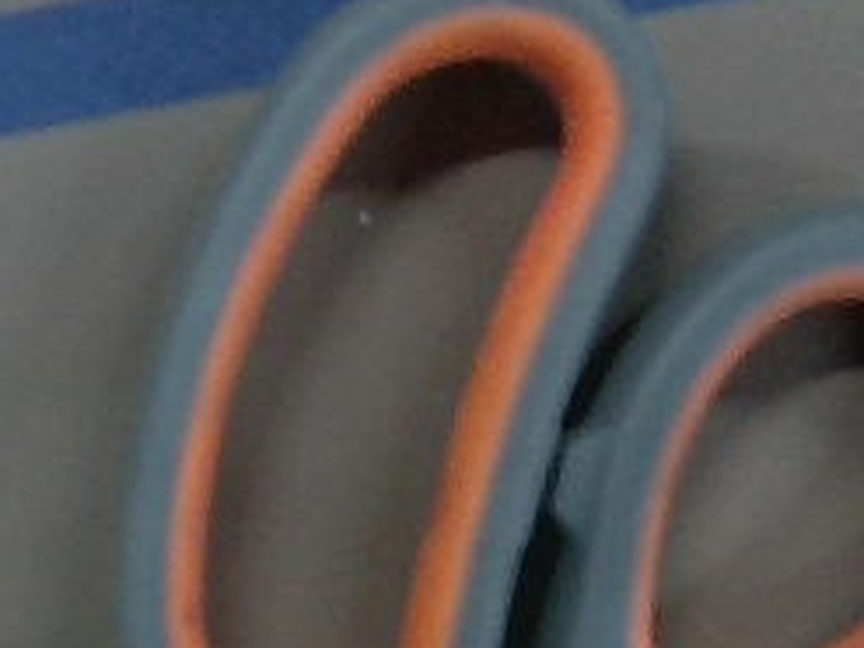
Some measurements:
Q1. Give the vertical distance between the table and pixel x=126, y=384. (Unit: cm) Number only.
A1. 0

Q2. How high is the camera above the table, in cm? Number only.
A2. 15

